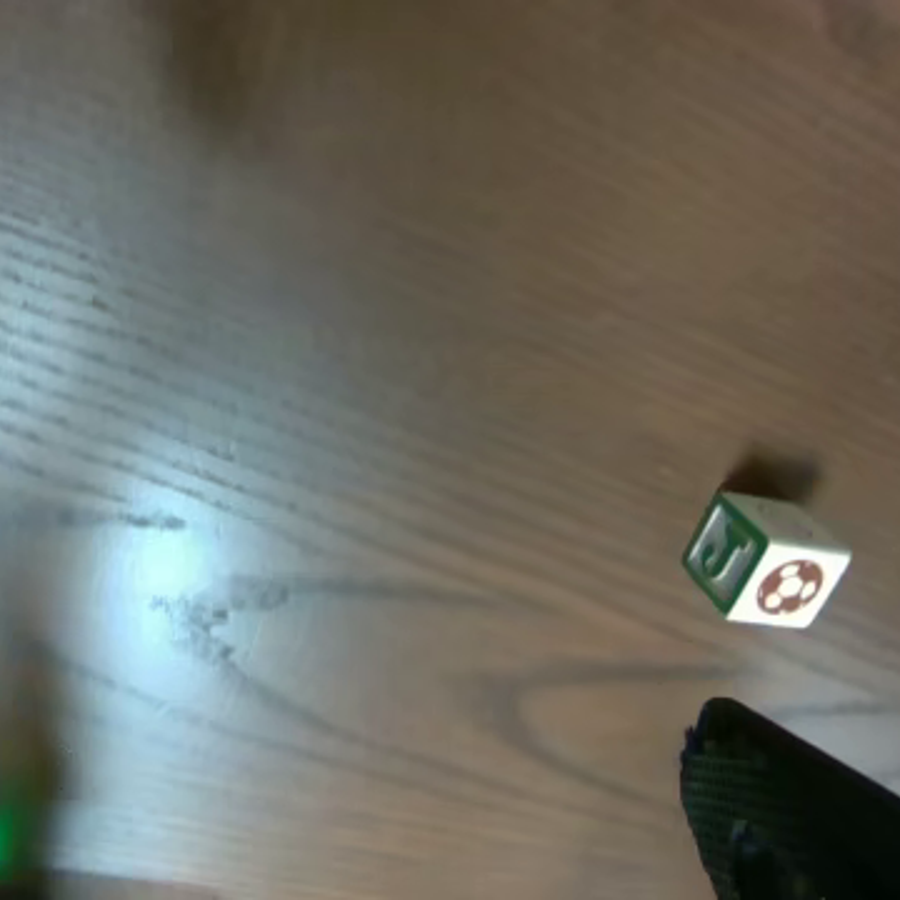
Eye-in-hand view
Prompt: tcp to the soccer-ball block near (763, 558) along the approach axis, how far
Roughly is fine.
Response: 127 mm

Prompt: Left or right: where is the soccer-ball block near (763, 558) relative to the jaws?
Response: Right

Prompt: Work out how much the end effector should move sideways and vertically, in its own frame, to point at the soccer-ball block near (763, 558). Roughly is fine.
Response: Right by 124 mm, down by 59 mm

